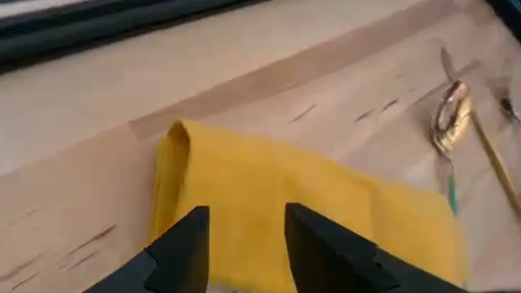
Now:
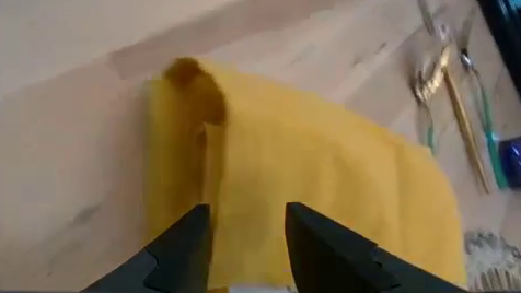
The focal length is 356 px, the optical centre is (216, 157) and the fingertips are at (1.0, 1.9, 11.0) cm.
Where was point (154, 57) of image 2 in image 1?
[164, 123]
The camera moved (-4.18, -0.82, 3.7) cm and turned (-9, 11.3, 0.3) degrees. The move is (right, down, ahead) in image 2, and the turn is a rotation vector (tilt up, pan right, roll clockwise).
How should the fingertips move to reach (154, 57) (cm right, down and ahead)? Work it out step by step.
In image 1: (164, 123)
Lens distortion: small
With the camera's turn undone = (164, 123) rotated by (9, -11.3, -0.3) degrees = (86, 62)
Disparity in x = 86 − 154 = -68 px
Pixels from centre = 86 − 216 = -130 px
Depth = (focal length × move right − pixels from centre × move ahead) ÷ disparity = (356 × (-4.18) − (-130) × 3.7) ÷ (-68) = (-1488.08 − (-481)) ÷ (-68) = -1007.08 ÷ (-68) = 14.8 cm
Right of the camera = (x − centre x) × depth ÷ focal length = (154 − 216) × 14.8 ÷ 356 = -2.6 cm
Down from the camera = (y − centre y) × depth ÷ focal length = (57 − 157) × 14.8 ÷ 356 = -4.2 cm
From the fingertips = (right, down, depth) − fingertips = (-2.6, -4.2, 14.8) − (1.0, 1.9, 11.0) = (-3.6, -6.1, 3.8) cm
Between the fingers? no
